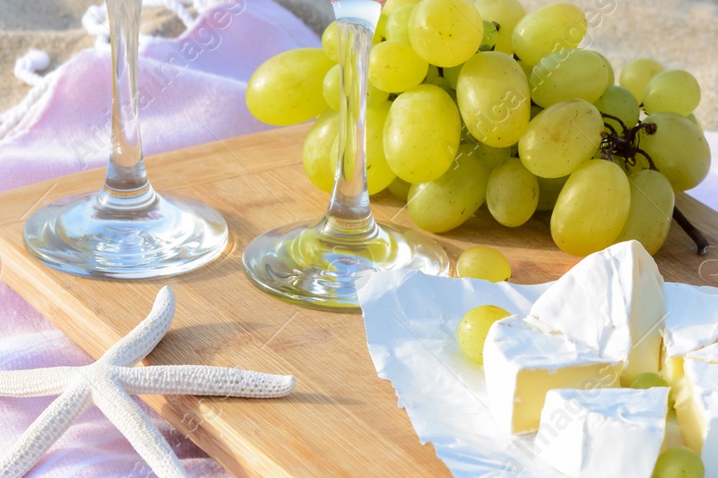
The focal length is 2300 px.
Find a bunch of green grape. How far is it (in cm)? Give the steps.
Position in the image: (499, 117)
Edges: (259, 68), (709, 166)
Apparent size = √((709 − 259)² + (166 − 68)²) = 461 px
Real size ≈ 15.9 cm
Distance from the camera = focal length × real size / apparent size = 2300 × 15.9 / 461 = 79.3 cm
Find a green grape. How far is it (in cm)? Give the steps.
Position in the image: (590, 208)
Edges: (568, 252), (614, 163)
Apparent size = √((614 − 568)² + (252 − 163)²) = 100 px
Real size ≈ 3.4 cm
Distance from the camera = focal length × real size / apparent size = 2300 × 3.4 / 100 = 78.2 cm
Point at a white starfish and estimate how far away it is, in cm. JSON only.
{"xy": [109, 400], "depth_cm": 68.4}
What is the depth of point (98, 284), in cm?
75.1
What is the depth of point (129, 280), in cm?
75.6
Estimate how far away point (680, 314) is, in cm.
70.1
